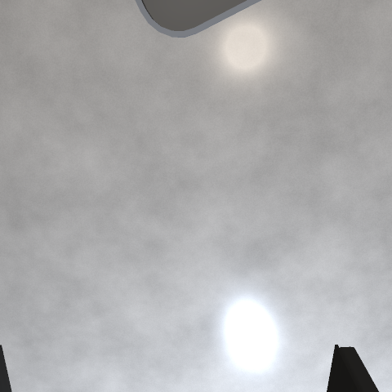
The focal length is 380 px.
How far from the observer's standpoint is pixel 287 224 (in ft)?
0.989

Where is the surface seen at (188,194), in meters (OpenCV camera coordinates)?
(-0.006, -0.001, 0.291)

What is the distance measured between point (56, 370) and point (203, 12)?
330 millimetres

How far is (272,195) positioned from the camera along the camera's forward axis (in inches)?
11.51

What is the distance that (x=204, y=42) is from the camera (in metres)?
0.252

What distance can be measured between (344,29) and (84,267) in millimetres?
260

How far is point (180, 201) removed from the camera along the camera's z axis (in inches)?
11.55

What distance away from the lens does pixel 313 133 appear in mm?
275

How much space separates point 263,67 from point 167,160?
0.092 m

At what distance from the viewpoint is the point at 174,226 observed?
0.301 meters

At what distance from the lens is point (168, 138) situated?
27.5cm

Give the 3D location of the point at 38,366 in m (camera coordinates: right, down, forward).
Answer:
(-0.146, 0.159, 0.353)

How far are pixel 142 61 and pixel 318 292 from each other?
231 millimetres

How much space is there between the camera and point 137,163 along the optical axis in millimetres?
282

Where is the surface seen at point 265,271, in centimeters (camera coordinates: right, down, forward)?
(5.7, 6.2, 31.7)

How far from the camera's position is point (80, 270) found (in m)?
0.315
